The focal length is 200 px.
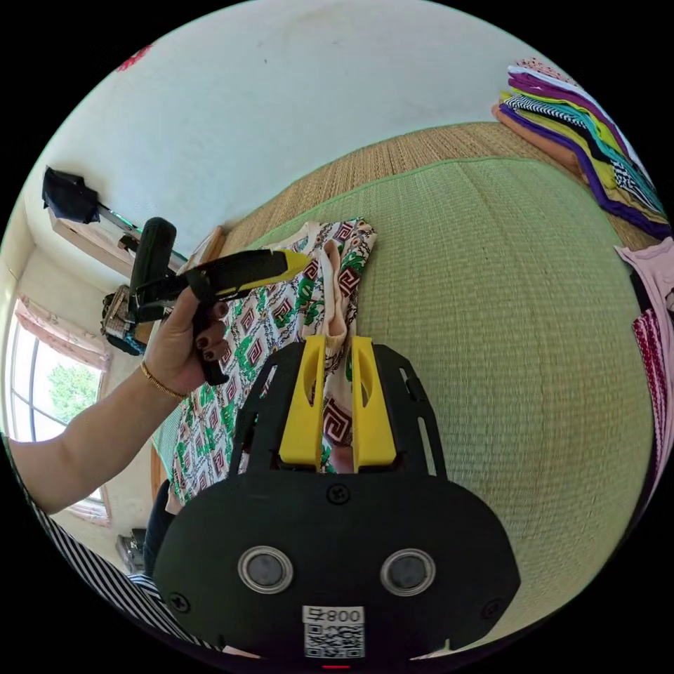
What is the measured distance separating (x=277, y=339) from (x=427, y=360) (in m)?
0.21

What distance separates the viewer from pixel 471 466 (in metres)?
0.12

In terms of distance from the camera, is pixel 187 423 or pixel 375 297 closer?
pixel 375 297

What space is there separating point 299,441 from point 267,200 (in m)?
0.84

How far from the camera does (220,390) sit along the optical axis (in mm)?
332

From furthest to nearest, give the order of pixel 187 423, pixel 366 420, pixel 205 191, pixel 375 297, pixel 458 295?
1. pixel 205 191
2. pixel 187 423
3. pixel 375 297
4. pixel 458 295
5. pixel 366 420

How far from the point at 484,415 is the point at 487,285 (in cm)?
11.8

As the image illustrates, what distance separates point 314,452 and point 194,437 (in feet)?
1.50

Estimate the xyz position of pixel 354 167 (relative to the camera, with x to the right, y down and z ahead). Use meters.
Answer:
(0.036, -0.429, 0.367)

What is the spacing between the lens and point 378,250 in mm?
238

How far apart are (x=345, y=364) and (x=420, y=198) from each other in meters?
0.26

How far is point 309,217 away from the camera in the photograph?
37.1 cm

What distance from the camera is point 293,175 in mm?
509

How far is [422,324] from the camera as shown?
178 mm

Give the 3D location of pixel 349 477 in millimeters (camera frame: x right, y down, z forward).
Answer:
(3, 38, 49)

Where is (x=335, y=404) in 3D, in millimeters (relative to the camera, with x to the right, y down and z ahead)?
(-4, 62, 193)

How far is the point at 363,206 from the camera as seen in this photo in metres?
0.29

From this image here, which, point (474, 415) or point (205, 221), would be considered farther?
point (205, 221)

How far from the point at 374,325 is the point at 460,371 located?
0.320 feet

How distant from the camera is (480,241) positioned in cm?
16.7

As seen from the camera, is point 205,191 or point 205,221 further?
point 205,221

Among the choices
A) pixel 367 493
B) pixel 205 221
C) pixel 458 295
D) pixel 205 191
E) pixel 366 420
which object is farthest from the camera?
pixel 205 221

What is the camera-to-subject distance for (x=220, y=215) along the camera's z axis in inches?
26.46
